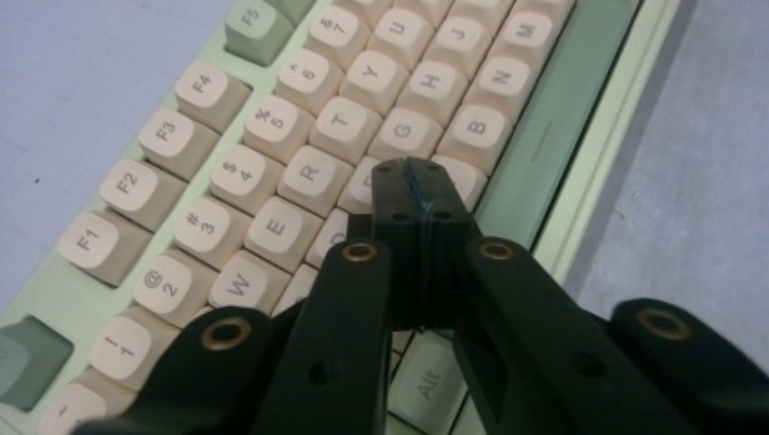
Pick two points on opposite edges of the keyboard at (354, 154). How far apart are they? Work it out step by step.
True span ≈ 18.7 cm
Edges: (57, 246), (653, 62)
Span in pixels = √((653 − 57)² + (246 − 62)²) = 624 px
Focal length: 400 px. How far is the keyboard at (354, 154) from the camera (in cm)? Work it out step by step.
Distance from the camera = focal length × true span ÷ span in pixels = 400 × 18.7 ÷ 624 = 12.0 cm
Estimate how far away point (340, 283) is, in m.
0.069
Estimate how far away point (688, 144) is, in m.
0.133
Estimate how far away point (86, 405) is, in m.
0.099
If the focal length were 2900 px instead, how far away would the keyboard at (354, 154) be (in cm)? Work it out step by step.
Distance from the camera = focal length × true span ÷ span in pixels = 2900 × 18.7 ÷ 624 = 86.9 cm
